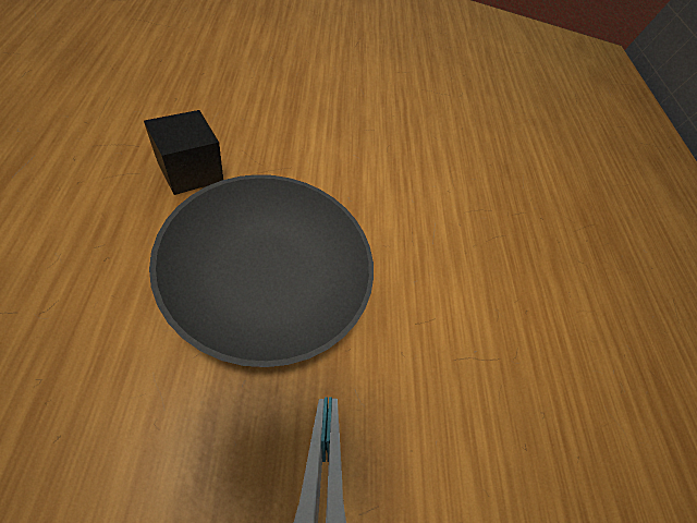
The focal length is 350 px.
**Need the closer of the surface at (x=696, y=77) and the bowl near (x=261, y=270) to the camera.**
The bowl near (x=261, y=270)

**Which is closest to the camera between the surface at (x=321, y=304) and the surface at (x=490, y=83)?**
The surface at (x=321, y=304)

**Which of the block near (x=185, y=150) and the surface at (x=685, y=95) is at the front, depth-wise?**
The block near (x=185, y=150)

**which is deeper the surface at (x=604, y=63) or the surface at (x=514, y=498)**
The surface at (x=604, y=63)

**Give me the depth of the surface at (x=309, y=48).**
Approximately 14.0 inches

